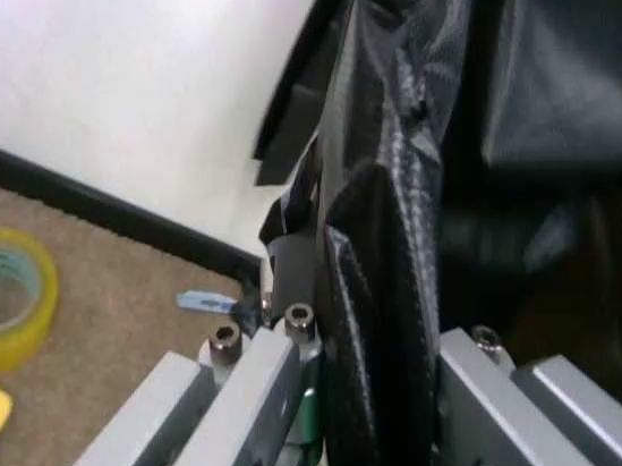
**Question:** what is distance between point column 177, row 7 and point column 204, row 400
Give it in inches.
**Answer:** I get 14.7in.

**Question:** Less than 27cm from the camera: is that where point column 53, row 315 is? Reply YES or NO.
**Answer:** NO

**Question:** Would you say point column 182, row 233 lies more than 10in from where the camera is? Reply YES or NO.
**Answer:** YES

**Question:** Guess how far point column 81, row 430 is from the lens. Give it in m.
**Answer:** 0.405m from the camera.

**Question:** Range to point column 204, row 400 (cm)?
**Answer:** 8.2cm from the camera.

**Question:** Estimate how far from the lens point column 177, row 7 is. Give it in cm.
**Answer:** Estimated at 37.3cm.

